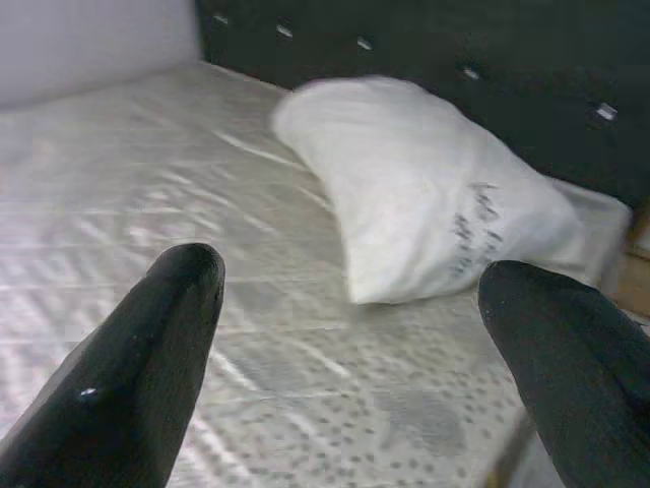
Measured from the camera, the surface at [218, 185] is 29.8 inches away.
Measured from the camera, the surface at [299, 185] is 30.3 inches away.
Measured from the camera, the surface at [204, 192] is 29.0 inches away.
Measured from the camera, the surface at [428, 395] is 17.6 inches away.
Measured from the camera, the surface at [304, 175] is 31.4 inches away.
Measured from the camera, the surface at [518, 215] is 22.1 inches away.
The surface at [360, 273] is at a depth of 20.7 inches.
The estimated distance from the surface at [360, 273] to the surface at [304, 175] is 13.1 inches.
